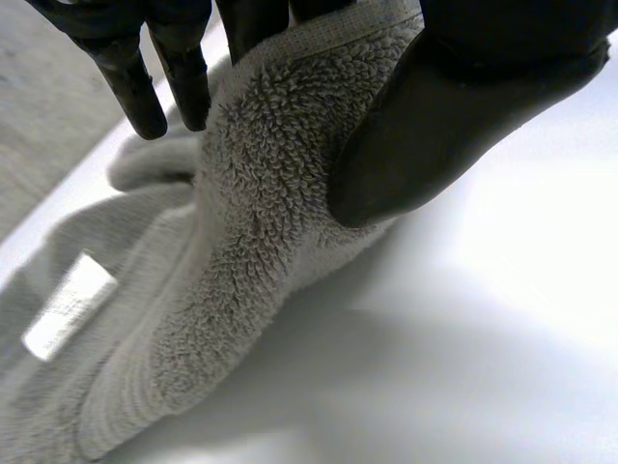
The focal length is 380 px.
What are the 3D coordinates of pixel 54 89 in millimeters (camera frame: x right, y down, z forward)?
(-416, -237, 611)

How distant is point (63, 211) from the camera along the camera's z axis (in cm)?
50.3

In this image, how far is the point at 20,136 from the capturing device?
22.56 inches

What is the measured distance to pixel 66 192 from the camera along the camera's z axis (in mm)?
559

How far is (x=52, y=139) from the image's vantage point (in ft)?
1.99

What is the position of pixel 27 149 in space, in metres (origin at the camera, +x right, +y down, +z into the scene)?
(-0.436, -0.133, 0.579)

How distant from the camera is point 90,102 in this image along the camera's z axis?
0.66 m

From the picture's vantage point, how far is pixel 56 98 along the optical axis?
24.14 inches

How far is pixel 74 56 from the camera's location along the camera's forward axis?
638 mm

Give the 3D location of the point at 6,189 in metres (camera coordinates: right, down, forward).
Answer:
(-0.450, -0.067, 0.557)

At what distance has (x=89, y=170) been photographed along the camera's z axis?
1.897ft

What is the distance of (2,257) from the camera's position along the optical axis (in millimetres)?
499
